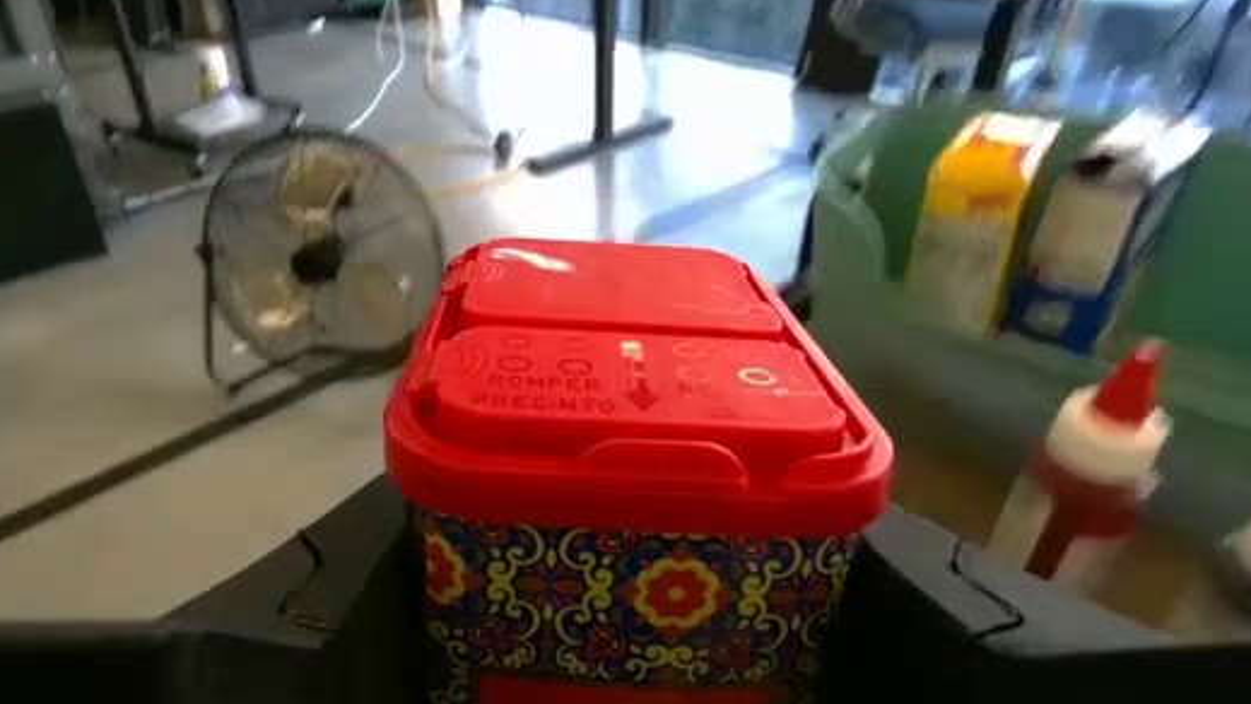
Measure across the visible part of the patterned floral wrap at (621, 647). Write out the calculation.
True size ≈ 3.6 cm
Edges: (429, 636), (814, 660)
Apparent size = √((814 − 429)² + (660 − 636)²) = 386 px
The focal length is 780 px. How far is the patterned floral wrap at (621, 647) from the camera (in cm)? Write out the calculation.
Depth = focal length × true size / apparent size = 780 × 3.6 / 386 = 7.3 cm
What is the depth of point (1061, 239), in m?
0.356
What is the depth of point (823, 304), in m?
0.377
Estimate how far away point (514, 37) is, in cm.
442.5
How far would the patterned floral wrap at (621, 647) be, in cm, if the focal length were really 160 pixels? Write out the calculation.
Depth = focal length × true size / apparent size = 160 × 3.6 / 386 = 1.5 cm
